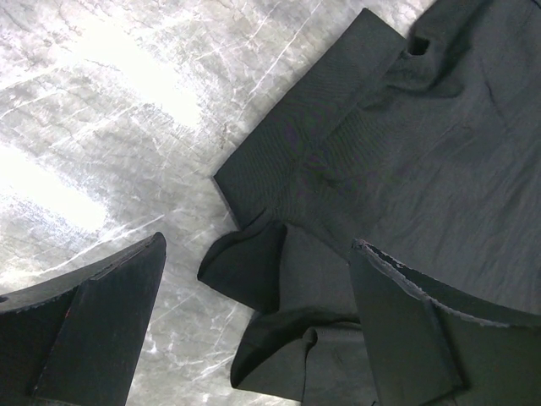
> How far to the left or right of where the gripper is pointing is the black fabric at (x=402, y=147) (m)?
0.106 m to the right.
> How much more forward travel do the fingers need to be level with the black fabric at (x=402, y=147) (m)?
0.114 m.
